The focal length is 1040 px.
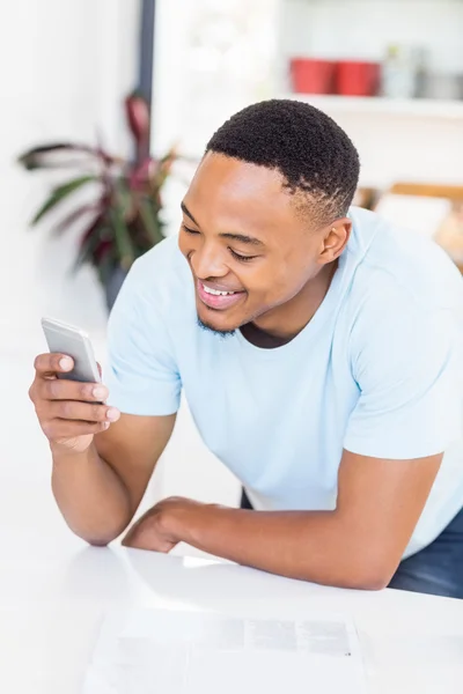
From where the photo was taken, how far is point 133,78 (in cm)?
341

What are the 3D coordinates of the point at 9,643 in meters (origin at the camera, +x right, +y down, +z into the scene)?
(-0.22, 0.29, 1.01)

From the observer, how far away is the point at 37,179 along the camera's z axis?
2.91 metres

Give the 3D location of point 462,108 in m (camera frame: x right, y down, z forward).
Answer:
(0.69, -0.71, 3.08)

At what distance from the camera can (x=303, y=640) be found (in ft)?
3.38

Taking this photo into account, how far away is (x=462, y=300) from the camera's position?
4.36 feet

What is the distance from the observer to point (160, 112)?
3475 mm

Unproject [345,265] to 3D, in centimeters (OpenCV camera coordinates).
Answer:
(14, -10, 130)

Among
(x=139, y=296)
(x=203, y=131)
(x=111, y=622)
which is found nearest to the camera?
(x=111, y=622)

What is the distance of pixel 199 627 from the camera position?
3.43 feet

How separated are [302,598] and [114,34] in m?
2.51

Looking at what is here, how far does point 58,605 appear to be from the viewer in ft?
3.59

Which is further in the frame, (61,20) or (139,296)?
(61,20)

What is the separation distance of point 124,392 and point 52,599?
34cm

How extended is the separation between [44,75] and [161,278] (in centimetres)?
171

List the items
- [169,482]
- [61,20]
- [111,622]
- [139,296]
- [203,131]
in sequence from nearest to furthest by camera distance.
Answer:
[111,622] < [139,296] < [169,482] < [61,20] < [203,131]

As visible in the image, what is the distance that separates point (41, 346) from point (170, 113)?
1.49 m

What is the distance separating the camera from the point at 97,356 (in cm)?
215

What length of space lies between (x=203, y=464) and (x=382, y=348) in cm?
118

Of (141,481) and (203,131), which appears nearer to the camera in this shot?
(141,481)

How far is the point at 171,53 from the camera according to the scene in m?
3.46

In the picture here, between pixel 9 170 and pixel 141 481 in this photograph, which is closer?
pixel 141 481

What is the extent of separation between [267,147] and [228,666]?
57 centimetres
